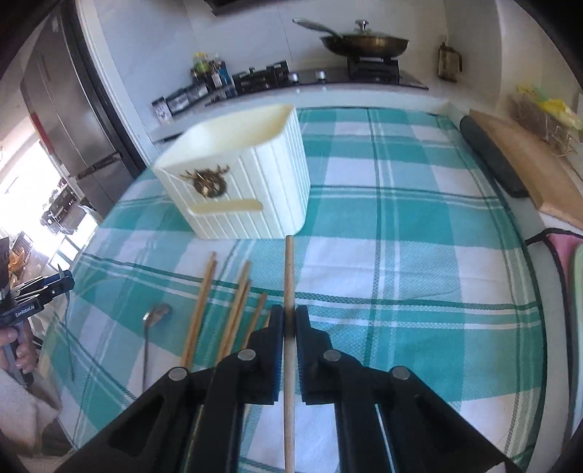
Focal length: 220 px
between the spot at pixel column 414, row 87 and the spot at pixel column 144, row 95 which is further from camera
The spot at pixel column 144, row 95 is the more distant one.
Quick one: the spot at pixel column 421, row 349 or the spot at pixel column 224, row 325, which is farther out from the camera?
The spot at pixel column 224, row 325 is further away.
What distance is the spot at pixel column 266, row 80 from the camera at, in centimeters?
Close to 65.7cm.
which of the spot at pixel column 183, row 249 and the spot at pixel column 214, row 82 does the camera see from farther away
It would be the spot at pixel column 214, row 82.
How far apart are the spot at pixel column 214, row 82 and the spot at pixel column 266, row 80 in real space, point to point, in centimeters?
approx 39.9cm
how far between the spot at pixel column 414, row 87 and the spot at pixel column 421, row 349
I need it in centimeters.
Roughly 66.9cm.
